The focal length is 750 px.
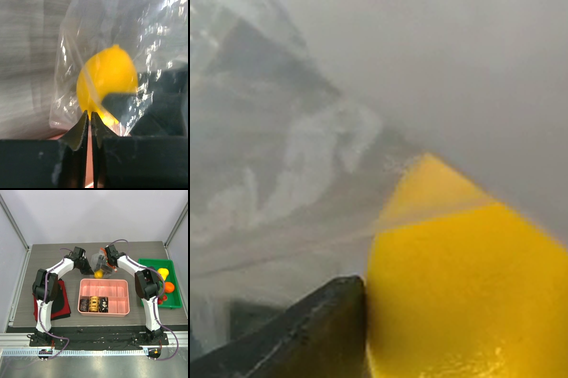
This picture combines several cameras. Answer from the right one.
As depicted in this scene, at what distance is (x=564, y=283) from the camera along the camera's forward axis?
140 millimetres

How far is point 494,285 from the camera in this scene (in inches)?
5.58

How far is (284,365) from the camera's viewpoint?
0.104 m

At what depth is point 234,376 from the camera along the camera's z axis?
98 mm

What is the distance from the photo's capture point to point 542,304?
0.453 feet

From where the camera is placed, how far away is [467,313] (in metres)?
0.142

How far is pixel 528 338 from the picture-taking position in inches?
5.39

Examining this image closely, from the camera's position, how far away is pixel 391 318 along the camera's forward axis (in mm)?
151

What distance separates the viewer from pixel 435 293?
14.7cm
